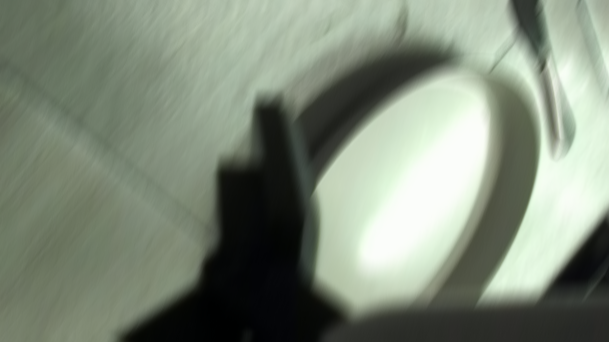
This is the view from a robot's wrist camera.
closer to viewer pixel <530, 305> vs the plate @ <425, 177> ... pixel <530, 305>
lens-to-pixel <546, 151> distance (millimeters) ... 666
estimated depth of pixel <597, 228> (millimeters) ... 796
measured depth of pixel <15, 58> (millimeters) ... 313
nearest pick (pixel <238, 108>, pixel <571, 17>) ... pixel <238, 108>
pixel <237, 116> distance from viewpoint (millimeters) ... 415
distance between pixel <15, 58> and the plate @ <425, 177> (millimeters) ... 328
